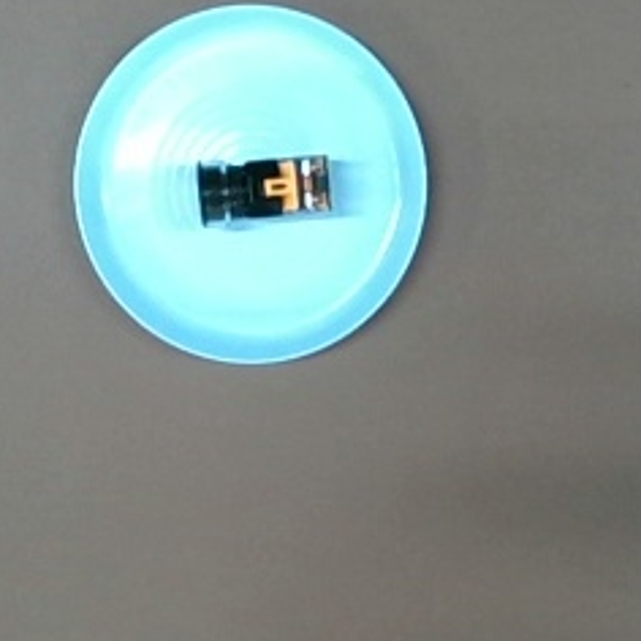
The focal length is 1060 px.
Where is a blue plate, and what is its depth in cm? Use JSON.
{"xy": [251, 82], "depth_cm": 55.7}
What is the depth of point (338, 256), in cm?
57.0
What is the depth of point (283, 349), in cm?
57.2
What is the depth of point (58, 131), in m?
0.575
